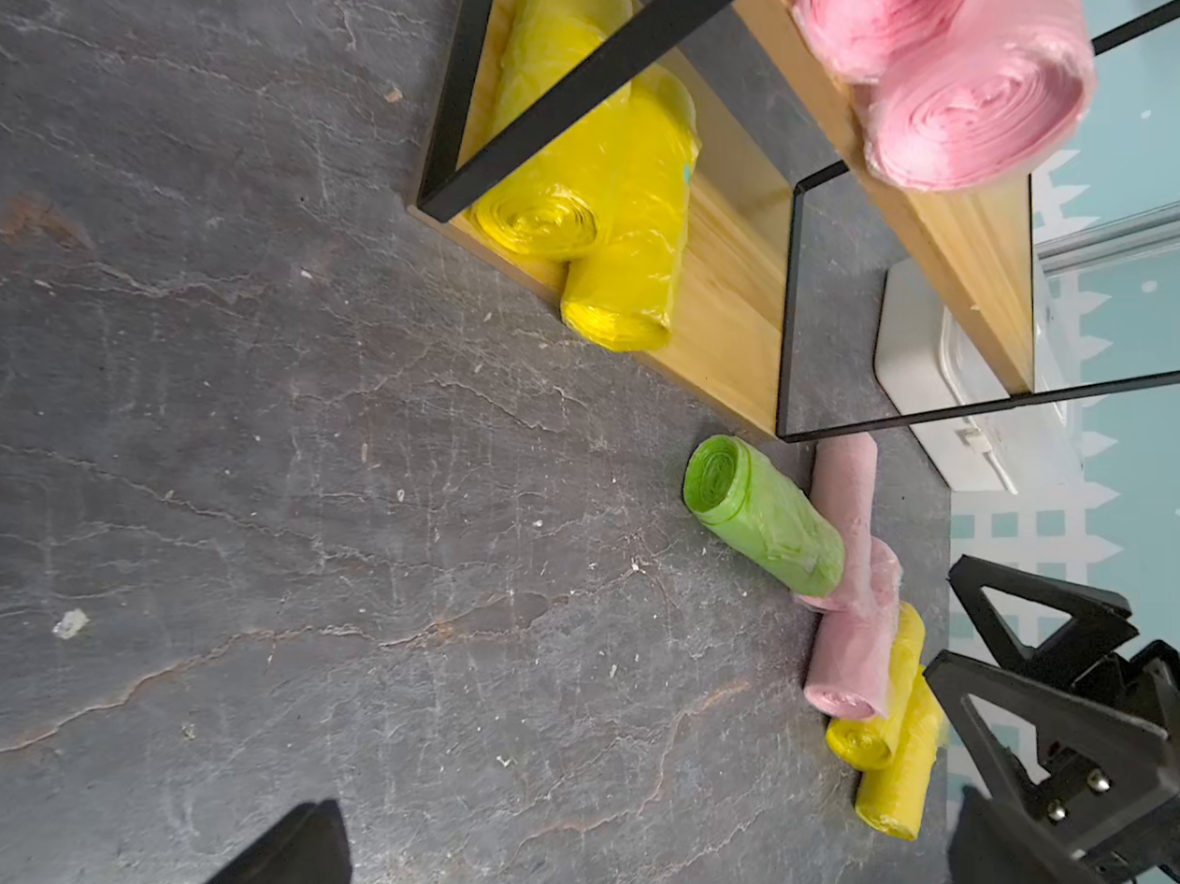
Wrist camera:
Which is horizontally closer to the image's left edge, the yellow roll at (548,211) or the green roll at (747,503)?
The yellow roll
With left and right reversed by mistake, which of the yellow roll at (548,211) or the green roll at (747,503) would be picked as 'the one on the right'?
The yellow roll
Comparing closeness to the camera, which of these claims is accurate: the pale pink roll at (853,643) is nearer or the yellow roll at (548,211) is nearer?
The yellow roll is nearer
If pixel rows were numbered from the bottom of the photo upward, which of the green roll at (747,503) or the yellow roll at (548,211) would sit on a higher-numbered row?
The yellow roll
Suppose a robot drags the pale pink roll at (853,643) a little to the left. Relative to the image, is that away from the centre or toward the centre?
Toward the centre
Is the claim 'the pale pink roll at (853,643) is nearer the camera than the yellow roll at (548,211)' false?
Yes
